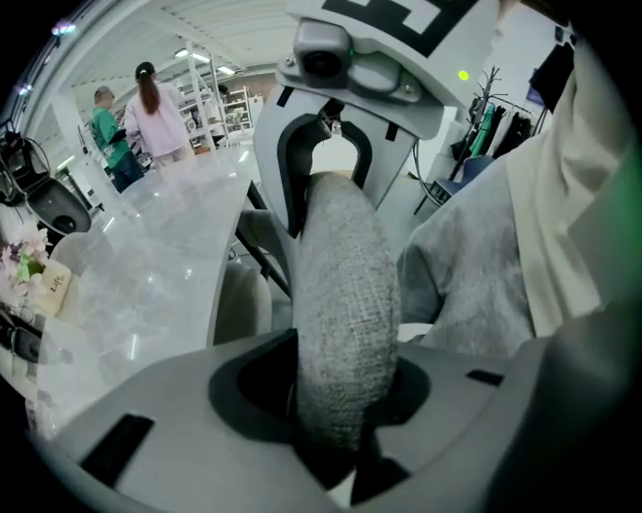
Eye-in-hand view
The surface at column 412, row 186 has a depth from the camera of 1.87 metres.
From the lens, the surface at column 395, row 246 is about 1.21 metres away.
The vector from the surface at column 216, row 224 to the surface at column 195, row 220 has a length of 0.04 metres.
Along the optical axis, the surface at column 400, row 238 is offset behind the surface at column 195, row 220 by 1.10 metres.
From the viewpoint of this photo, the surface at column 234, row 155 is 0.32 metres away.
